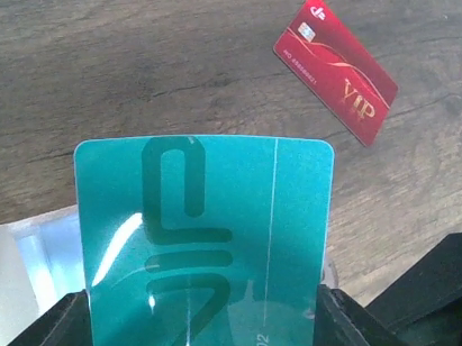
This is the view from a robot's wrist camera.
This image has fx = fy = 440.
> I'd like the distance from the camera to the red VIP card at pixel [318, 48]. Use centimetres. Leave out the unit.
26.1
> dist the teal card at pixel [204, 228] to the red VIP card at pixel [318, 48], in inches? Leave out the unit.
7.8
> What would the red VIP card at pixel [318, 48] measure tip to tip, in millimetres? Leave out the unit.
85
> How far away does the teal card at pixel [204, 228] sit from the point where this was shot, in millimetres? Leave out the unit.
92
